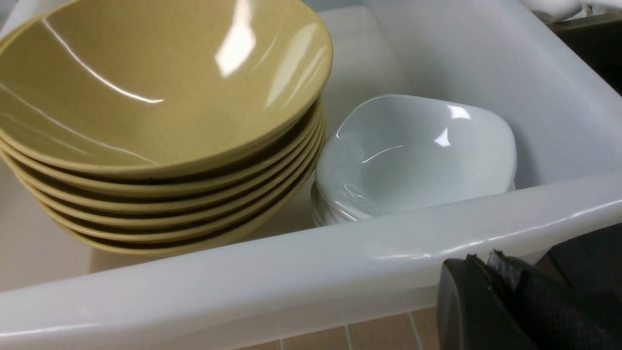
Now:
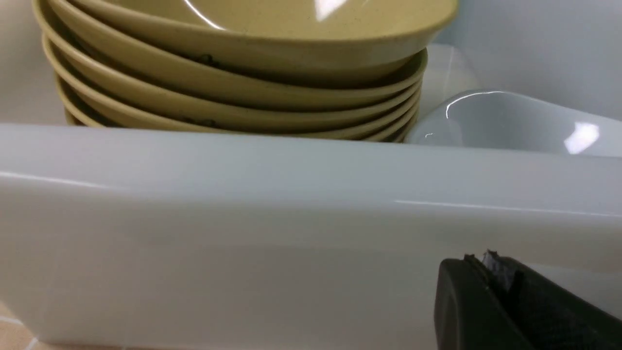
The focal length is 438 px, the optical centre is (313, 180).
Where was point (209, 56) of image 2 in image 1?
[150, 178]
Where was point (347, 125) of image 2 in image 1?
[265, 180]
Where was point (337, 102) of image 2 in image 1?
[252, 173]
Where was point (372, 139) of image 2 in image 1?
[287, 181]
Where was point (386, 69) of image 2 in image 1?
[284, 134]
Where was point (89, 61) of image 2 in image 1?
[63, 196]
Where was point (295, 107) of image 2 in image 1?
[223, 186]
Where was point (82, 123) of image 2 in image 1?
[68, 225]
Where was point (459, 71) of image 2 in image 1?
[371, 36]
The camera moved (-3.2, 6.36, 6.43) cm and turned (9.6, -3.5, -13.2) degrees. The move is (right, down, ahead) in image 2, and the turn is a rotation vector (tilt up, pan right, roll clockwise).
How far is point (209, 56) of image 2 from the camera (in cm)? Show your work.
Same point in image 1: (150, 178)
Lens distortion: small
Without the rotation = (150, 178) rotated by (-9.6, 3.5, 13.2) degrees = (175, 217)
Parallax in y = 217 − 56 = 161 px
Pixels from centre = 217 − 180 = 37 px
Depth = (focal length × move down − pixels from centre × move ahead) ÷ parallax = (438 × 6.36 − 37 × 6.43) ÷ 161 = (2785.68 − 237.91) ÷ 161 = 2547.77 ÷ 161 = 15.8 cm
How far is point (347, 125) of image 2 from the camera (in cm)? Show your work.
Same point in image 1: (265, 180)
Lens distortion: small
Without the rotation = (265, 180) rotated by (-9.6, 3.5, 13.2) degrees = (284, 245)
Parallax in y = 245 − 125 = 120 px
Pixels from centre = 245 − 180 = 65 px
Depth = (focal length × move down − pixels from centre × move ahead) ÷ parallax = (438 × 6.36 − 65 × 6.43) ÷ 120 = (2785.68 − 417.95) ÷ 120 = 2367.73 ÷ 120 = 19.7 cm
